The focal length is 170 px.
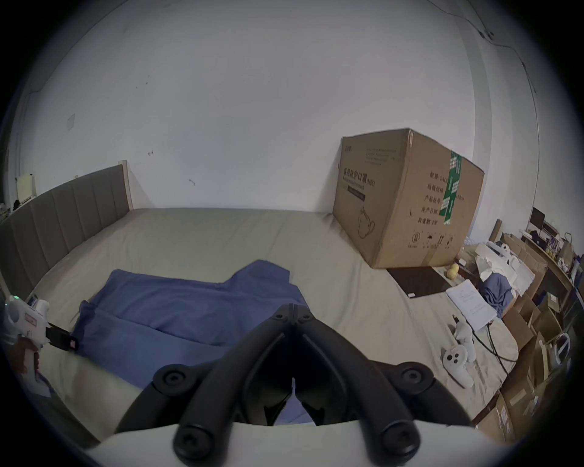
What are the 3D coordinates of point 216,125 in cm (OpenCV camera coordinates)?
(-44.2, -64.1, 83.1)

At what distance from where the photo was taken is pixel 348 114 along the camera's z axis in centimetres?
85.3

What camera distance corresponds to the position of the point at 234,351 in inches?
2.41

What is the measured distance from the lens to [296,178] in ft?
3.35

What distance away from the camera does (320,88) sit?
0.78 m

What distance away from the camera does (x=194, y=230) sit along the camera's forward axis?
0.73 metres

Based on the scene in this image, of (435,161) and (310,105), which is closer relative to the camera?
(435,161)

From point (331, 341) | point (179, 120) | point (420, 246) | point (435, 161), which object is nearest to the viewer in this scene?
point (331, 341)

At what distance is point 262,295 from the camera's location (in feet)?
1.40

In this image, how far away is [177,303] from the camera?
354 mm

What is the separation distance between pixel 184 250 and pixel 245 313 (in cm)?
37.9

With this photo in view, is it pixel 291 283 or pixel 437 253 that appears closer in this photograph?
pixel 291 283

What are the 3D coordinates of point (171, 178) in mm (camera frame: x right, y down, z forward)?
(-801, -369, 934)

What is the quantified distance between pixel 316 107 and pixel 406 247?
2.893 ft

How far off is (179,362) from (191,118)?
3.843ft

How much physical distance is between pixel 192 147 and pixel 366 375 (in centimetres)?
119.7

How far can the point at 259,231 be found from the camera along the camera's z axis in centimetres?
76.5

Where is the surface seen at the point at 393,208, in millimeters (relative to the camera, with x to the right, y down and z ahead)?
(322, -81, 485)

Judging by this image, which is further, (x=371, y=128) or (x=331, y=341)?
(x=371, y=128)

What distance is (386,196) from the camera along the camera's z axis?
20.42 inches

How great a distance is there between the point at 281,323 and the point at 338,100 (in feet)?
3.77

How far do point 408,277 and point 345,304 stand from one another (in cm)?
31.2

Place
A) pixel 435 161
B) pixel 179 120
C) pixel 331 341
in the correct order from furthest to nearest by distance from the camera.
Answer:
pixel 179 120
pixel 435 161
pixel 331 341
